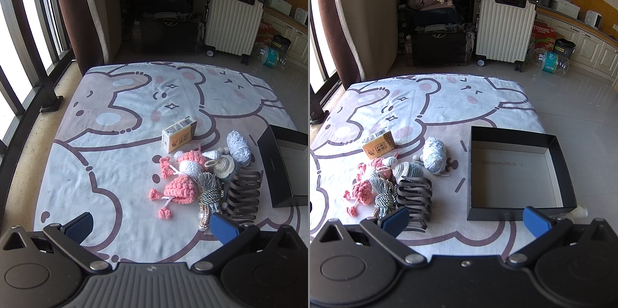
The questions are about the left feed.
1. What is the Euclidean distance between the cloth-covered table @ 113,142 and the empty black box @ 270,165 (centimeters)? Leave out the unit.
35.3
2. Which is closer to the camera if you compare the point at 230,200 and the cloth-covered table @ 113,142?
point at 230,200
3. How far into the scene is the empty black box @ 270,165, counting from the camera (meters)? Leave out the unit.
0.328
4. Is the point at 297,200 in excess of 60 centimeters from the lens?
No.
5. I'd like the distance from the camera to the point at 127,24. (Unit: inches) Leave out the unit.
36.3
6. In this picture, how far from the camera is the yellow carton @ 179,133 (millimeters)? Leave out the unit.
336
